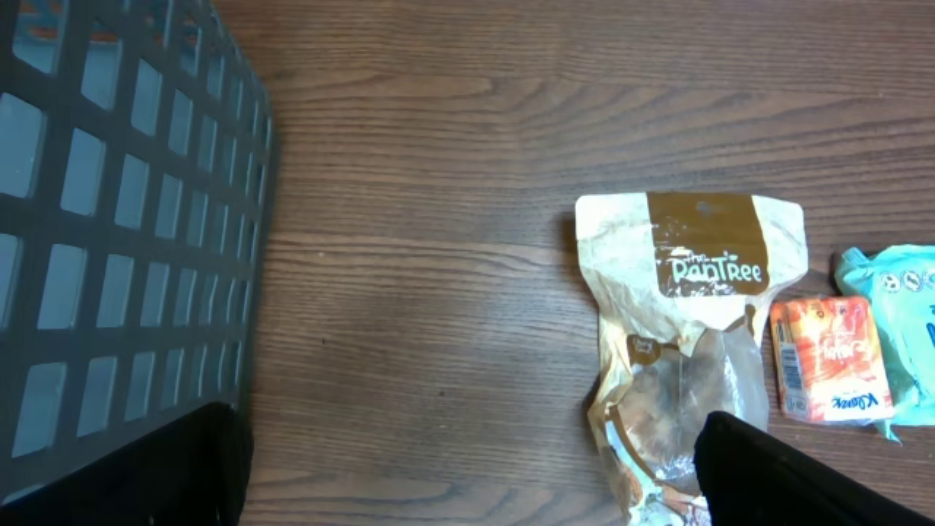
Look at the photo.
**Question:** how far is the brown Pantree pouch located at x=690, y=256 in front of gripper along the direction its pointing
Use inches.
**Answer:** 7.0 inches from the fingertips.

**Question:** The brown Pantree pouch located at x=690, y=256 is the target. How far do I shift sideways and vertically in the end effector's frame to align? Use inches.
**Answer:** It's 5.0 inches to the right and 1.7 inches down in the gripper's frame.

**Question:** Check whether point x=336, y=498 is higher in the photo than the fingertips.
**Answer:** No.

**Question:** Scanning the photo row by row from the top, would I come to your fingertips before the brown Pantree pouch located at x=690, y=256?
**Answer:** No.

